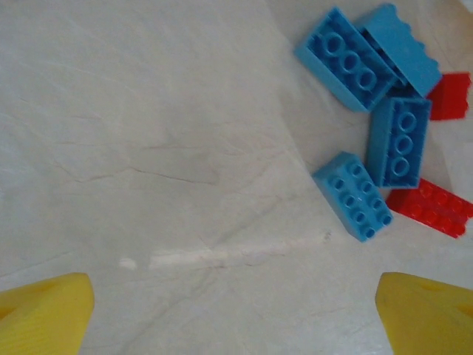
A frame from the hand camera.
1. How far must the arm move sideways so the gripper is aligned with the blue lego seen at (400, 118)?
[A] 0.117 meters to the left
[B] 0.117 meters to the right
B
2. What is the projected distance from the fingertips to the blue lego seen at (400, 118) along the approach direction?
[A] 0.088 meters
[B] 0.131 meters
B
3. State the distance between the gripper fingertips and the blue brick seen at (344, 181).
[A] 0.276 meters
[B] 0.549 meters
[C] 0.139 meters
C
4. Give the vertical distance between the gripper's pointing direction and the blue lego seen at (400, 118) in the hand-mounted camera view.
[A] 0.022 meters down
[B] 0.022 meters up
B
